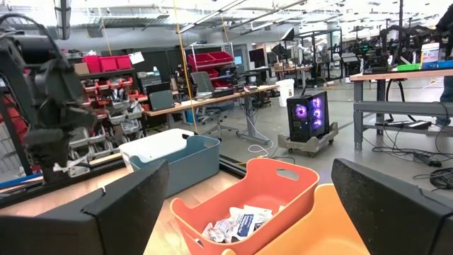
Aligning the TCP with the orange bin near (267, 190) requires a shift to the right.
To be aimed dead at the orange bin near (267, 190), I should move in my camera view down.
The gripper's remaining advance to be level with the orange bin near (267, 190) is 274 millimetres.
